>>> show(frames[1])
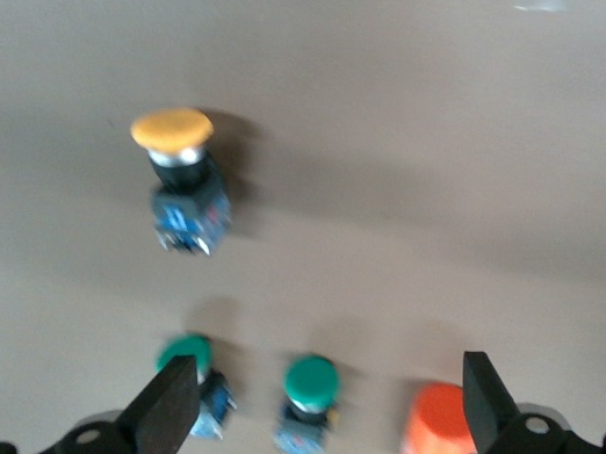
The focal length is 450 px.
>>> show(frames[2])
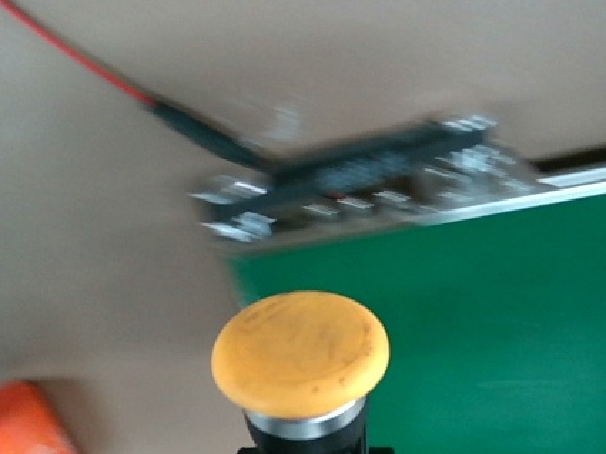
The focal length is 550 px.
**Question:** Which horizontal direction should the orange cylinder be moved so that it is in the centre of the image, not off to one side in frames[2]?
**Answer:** right

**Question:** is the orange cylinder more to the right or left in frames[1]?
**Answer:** right

